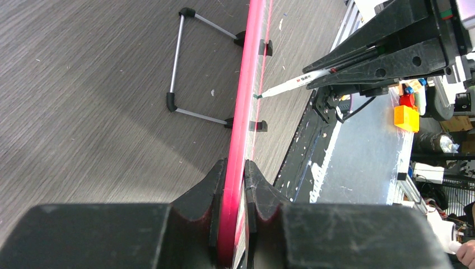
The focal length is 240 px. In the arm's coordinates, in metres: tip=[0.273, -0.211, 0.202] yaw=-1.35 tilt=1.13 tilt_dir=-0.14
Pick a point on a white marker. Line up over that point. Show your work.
White marker: at (302, 79)
Spot straight below the gripper: (142, 166)
Offset right in the picture: about 0.112 m
Offset up in the picture: about 0.090 m
Picture right, in the arm's axes = (cos(yaw), sin(yaw)) = (cos(-1.35), sin(-1.35)) = (0.219, -0.976)
Picture up, in the arm's axes = (-sin(yaw), cos(yaw)) = (0.976, 0.219)
Move = offset right * picture right + offset up * picture up = 0.112 * (0.219, -0.976) + 0.090 * (0.976, 0.219) = (0.112, -0.090) m
New position = tip + move = (0.273, -0.211) + (0.112, -0.090) = (0.385, -0.301) m
Distance to move = sqrt(0.112^2 + (-0.090)^2) = 0.144 m
Lined up before the move (within 0.02 m)? 0.144 >= 0.02, so no
